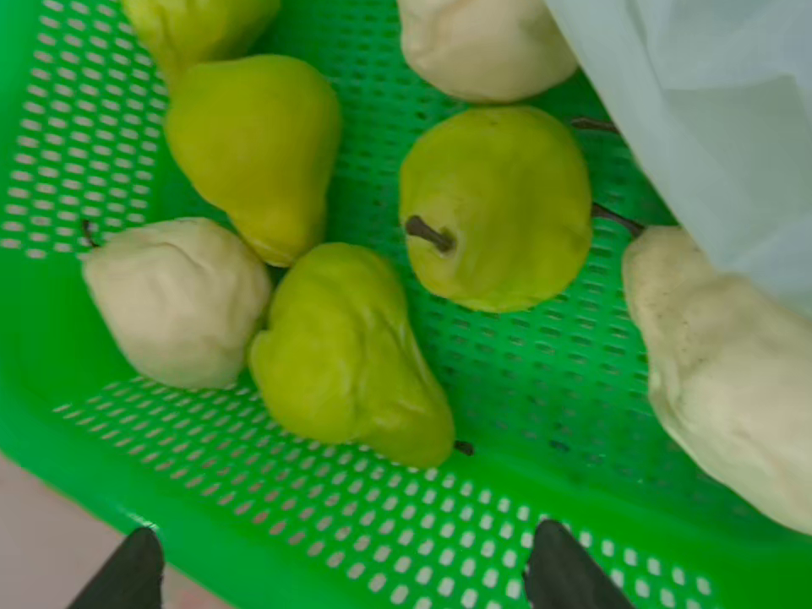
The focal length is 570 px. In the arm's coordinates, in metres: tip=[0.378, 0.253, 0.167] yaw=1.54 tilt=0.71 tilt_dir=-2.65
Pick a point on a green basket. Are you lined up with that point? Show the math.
Green basket: at (26, 300)
Spot straight below the gripper: (485, 415)
Gap right in the image ≈ -0.193 m
Gap up in the image ≈ 0.042 m
Image right, in the arm's axes = (cos(yaw), sin(yaw)) = (cos(1.54), sin(1.54)) = (0.031, 1.000)
Image up, in the arm's axes = (-sin(yaw), cos(yaw)) = (-1.000, 0.031)
Move = gap right · image right + gap up · image up = -0.193 · (0.031, 1.000) + 0.042 · (-1.000, 0.031) = (-0.048, -0.192) m
Goal = tip + move = (0.378, 0.253) + (-0.048, -0.192) = (0.330, 0.061) m
Length of the move = √((-0.048)² + (-0.192)²) = 0.198 m
Lined up (within 0.02 m)? 0.198 ≥ 0.02, so no
